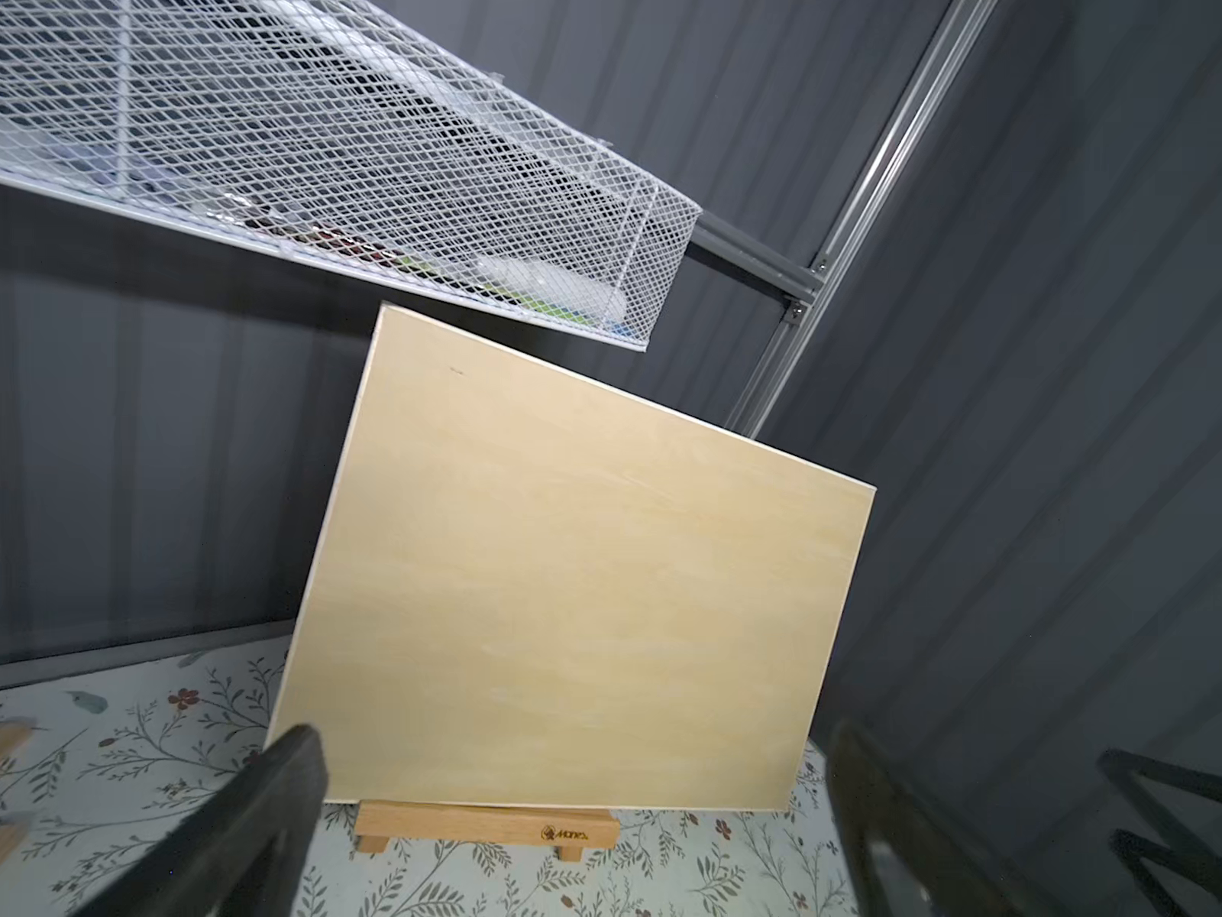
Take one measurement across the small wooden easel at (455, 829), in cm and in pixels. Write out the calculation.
True size ≈ 19.0 cm
Edge pixels: (355, 826), (618, 836)
Size in the image = sqrt((618 - 355)^2 + (836 - 826)^2) = 263 px
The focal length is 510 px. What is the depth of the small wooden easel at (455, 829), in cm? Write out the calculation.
Distance = focal length * true size / size in the image = 510 * 19.0 / 263 = 36.8 cm
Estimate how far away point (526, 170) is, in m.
0.314
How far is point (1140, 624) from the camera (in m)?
0.478
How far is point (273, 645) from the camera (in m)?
0.464
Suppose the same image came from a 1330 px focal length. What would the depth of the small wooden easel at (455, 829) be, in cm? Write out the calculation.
Distance = focal length * true size / size in the image = 1330 * 19.0 / 263 = 96.1 cm
